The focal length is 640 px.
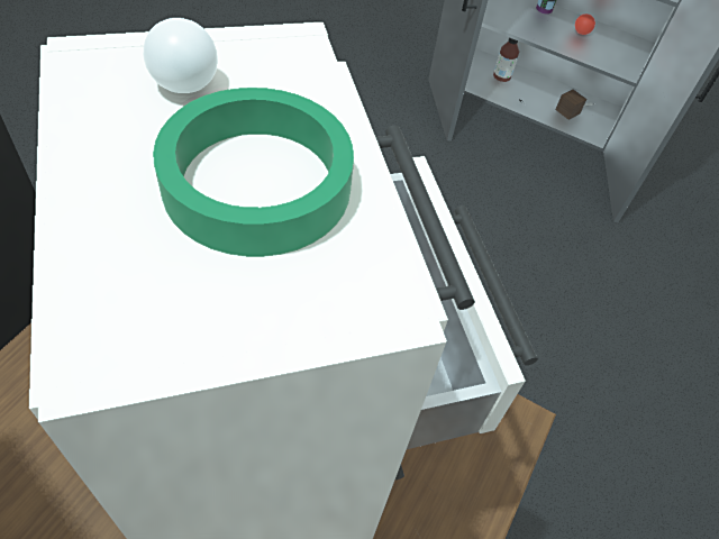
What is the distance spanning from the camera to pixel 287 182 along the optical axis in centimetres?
34.0

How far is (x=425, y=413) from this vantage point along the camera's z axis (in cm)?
41.5

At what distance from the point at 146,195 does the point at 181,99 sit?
7.6 cm

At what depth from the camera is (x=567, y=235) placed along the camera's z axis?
171.1 centimetres

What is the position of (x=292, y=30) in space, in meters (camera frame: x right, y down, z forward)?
(-0.043, -0.155, 0.421)

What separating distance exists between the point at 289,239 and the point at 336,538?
31.5 centimetres

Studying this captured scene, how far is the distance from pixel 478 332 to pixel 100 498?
25.1cm

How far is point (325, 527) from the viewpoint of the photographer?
48.3 centimetres

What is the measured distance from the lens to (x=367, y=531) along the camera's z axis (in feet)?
1.736

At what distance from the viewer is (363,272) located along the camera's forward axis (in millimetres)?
309

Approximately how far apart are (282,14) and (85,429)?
2.163 m

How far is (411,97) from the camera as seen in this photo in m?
2.004

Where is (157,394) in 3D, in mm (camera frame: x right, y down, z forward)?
(-81, 50, 263)

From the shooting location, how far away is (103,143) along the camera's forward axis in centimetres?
34.6

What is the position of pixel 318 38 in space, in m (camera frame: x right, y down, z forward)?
(-0.026, -0.150, 0.420)

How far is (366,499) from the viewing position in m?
0.454
